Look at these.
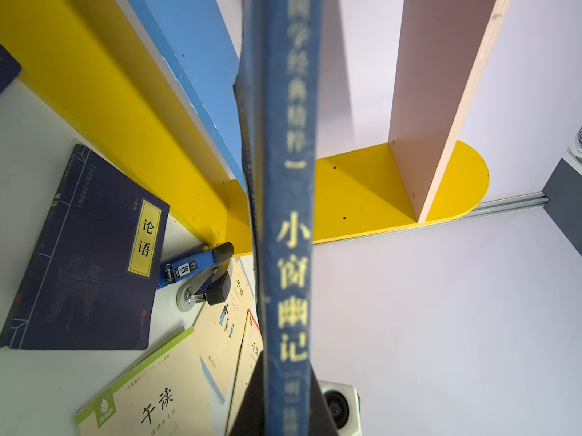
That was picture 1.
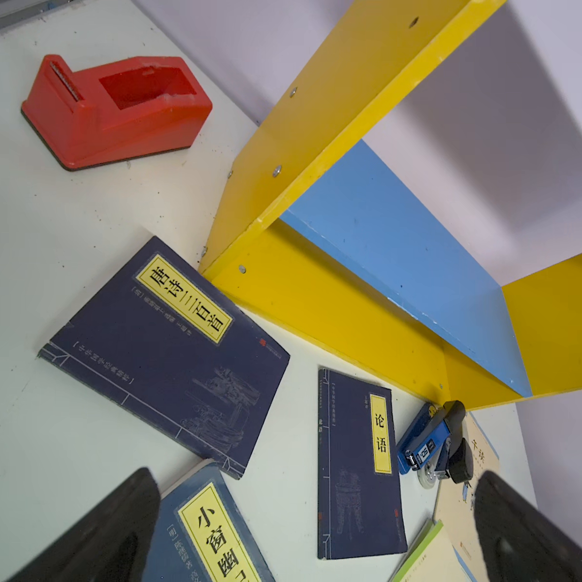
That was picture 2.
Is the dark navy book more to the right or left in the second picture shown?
Left
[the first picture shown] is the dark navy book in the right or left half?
Left
